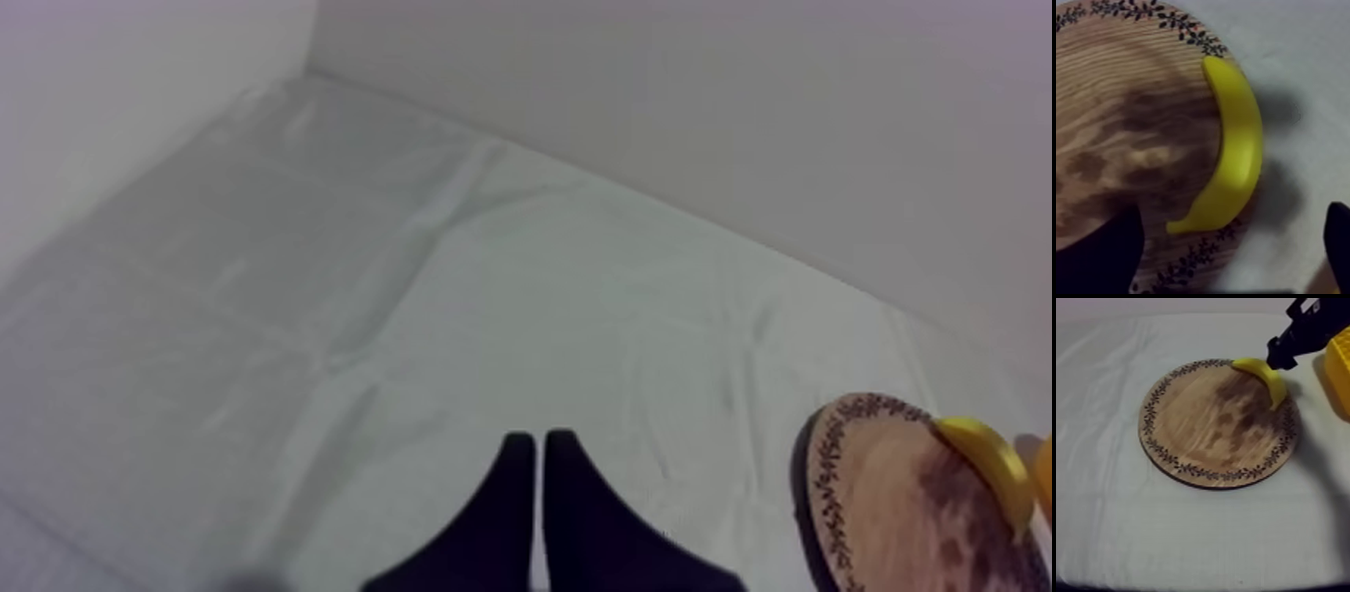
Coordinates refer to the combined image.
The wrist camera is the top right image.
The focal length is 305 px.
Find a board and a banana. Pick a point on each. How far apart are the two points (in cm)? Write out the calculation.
Board: pixel (1069, 141), depth ≈ 23.8 cm
Banana: pixel (1232, 156), depth ≈ 22.4 cm
Gap across the image ≈ 14.8 cm
Depth gap = 23.8 - 22.4 = 1.4 cm
Distance = √(gap across the image² + depth gap²) = √(14.8² + 1.4²) = 14.9 cm
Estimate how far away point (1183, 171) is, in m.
0.251
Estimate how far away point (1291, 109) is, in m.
0.275
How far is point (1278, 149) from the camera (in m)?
0.269
